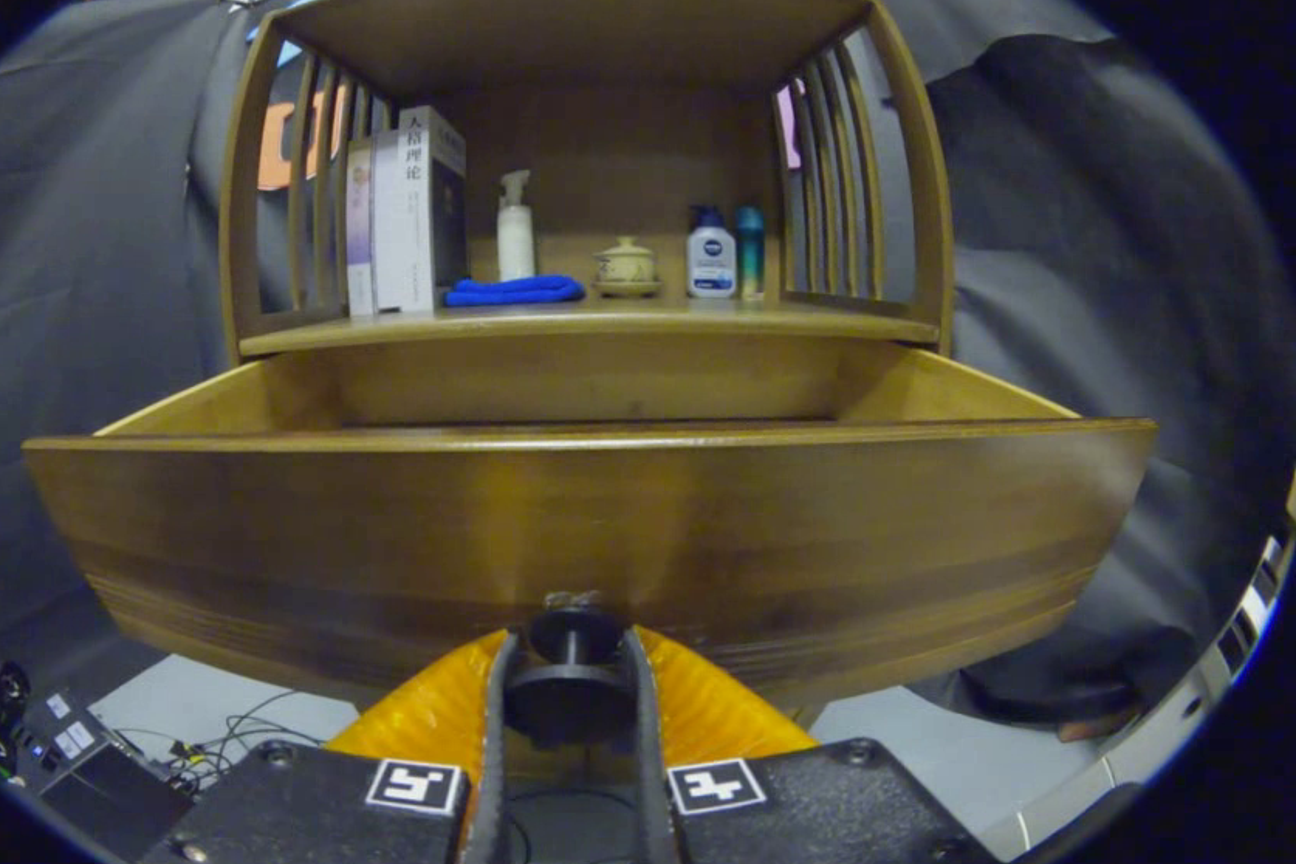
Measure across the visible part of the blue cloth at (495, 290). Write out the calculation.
Real span ≈ 14.5 cm
Edge pixels: (447, 293), (582, 287)
Apparent span = sqrt((582 - 447)^2 + (293 - 287)^2) = 135 px
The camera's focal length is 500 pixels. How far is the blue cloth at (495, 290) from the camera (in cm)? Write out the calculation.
Distance = focal length * real span / apparent span = 500 * 14.5 / 135 = 53.7 cm
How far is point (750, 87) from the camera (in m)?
0.471
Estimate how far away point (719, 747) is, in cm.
7.7
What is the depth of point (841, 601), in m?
0.150
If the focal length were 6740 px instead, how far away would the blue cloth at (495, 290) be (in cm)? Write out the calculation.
Distance = focal length * real span / apparent span = 6740 * 14.5 / 135 = 723.9 cm
